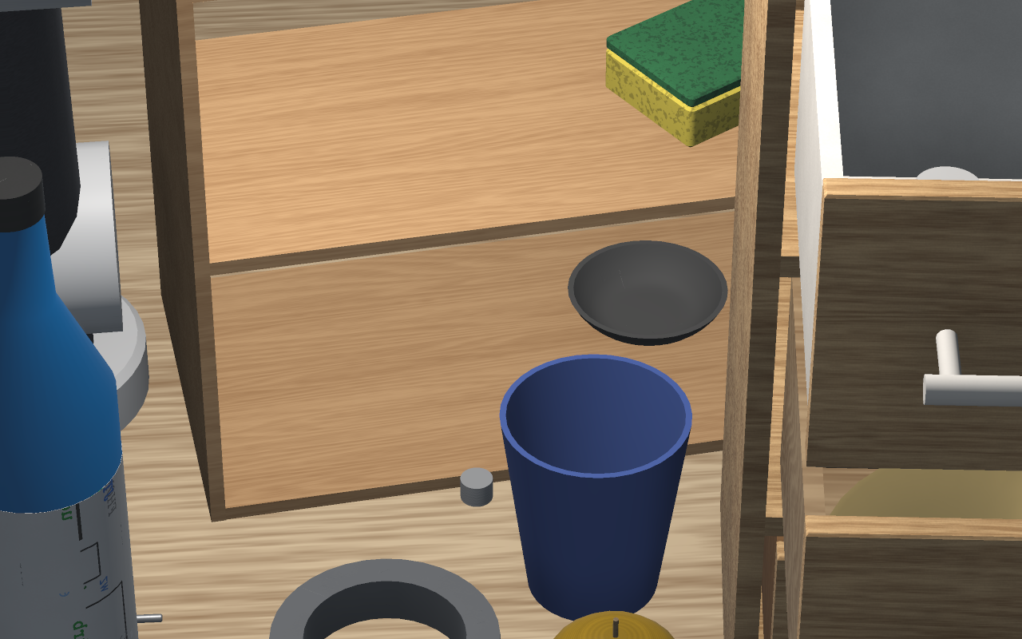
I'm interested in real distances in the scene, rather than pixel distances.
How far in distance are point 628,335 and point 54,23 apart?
384 millimetres

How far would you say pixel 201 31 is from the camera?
2115 mm

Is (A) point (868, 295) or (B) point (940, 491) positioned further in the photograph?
(B) point (940, 491)

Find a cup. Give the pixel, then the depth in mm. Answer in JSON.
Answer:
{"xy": [594, 516], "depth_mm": 1665}

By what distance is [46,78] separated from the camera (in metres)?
1.629

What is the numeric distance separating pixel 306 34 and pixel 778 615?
0.435 metres

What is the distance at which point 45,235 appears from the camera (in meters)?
1.508

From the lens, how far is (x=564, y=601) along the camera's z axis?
1.713 m

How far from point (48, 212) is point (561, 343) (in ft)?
0.981

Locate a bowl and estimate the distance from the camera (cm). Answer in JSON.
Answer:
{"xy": [647, 291], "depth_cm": 190.3}

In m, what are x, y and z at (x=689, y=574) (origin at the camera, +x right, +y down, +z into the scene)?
(0.086, 0.123, 1.747)

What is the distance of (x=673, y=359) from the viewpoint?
1.865m

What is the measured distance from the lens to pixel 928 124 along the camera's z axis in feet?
4.869

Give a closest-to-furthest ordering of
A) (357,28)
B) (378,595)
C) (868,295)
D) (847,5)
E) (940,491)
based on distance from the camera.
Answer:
1. (868,295)
2. (847,5)
3. (940,491)
4. (378,595)
5. (357,28)

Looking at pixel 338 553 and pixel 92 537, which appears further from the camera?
pixel 338 553

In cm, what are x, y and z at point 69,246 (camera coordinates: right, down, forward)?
(-21.4, -3.5, 175.2)

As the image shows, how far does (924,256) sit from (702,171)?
44.8cm

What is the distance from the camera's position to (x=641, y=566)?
1702 mm

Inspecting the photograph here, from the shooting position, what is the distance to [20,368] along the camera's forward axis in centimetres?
152.4
